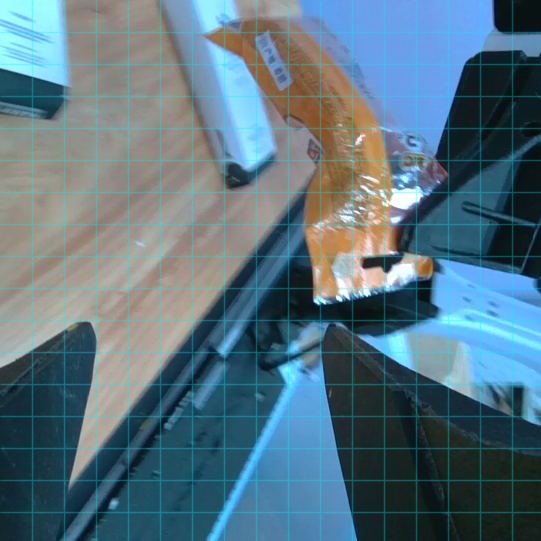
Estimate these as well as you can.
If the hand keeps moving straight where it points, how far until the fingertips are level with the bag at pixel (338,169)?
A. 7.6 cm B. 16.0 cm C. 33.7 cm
A
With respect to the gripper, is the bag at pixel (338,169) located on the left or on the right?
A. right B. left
A
